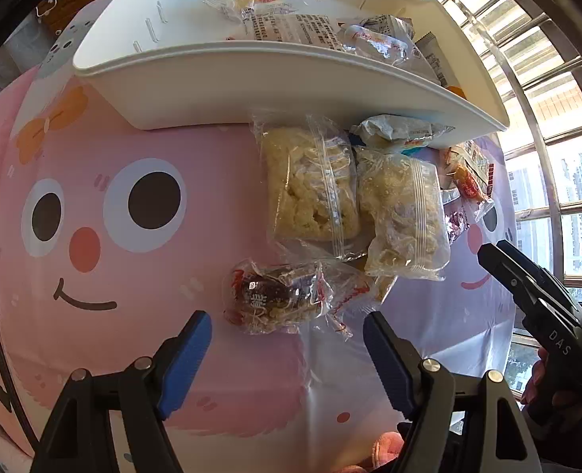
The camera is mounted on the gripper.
how far is it the spot at (369, 336) to the spot at (145, 235)
Report lengths in cm. Round it. Just the number.
=> 15
Where in the image can you see a white bin? Don't guess: give can't see it if it isn't shown.
=> (223, 86)
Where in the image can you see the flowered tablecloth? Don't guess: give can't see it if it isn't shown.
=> can't see it
What's the z-distance of the spot at (454, 312) from the camera in cm? Round it. Just the number.
=> 20
